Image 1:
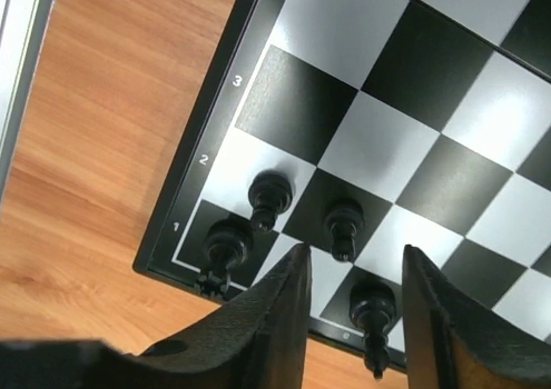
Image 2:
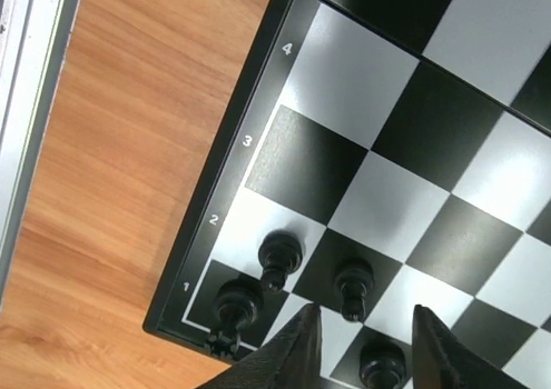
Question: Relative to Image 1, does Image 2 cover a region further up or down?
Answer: Up.

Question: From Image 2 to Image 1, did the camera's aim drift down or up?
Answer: Down.

